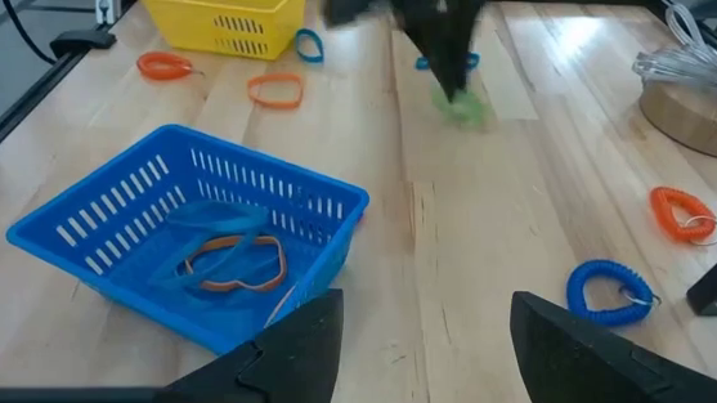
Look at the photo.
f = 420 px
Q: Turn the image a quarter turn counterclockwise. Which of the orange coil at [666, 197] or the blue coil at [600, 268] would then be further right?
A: the blue coil
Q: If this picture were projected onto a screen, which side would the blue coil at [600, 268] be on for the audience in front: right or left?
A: right
